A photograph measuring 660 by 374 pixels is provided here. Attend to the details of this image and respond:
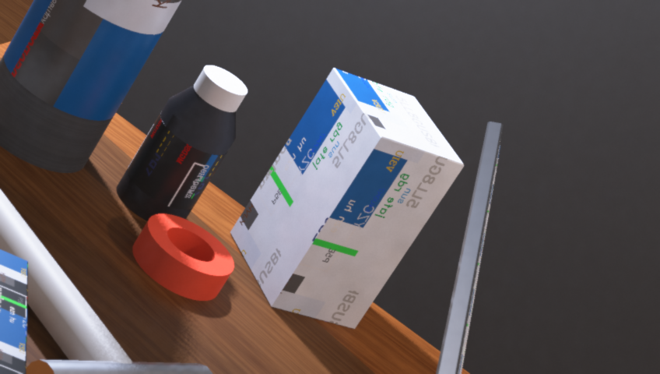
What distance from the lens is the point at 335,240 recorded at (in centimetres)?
120.1

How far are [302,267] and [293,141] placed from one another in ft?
0.276

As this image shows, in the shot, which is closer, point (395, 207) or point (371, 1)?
point (395, 207)

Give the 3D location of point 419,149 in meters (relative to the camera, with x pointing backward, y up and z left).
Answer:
(-1.185, 0.022, -0.053)

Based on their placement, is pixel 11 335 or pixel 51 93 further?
pixel 51 93

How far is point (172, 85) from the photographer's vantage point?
5.200 ft

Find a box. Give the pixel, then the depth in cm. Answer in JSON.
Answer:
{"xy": [345, 199], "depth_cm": 118.6}

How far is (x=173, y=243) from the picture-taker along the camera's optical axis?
1.197 meters

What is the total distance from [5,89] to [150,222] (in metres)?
0.119

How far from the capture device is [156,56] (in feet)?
5.197

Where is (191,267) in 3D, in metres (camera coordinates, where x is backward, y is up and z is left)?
(-1.156, -0.046, 0.080)

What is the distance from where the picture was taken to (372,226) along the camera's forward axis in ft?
3.957

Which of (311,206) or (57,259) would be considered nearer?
(57,259)

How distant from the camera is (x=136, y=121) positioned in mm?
1602

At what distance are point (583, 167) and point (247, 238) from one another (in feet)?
1.118

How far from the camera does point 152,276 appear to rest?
3.811 ft

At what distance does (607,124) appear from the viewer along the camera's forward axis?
1.478 metres

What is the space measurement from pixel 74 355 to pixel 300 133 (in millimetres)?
270
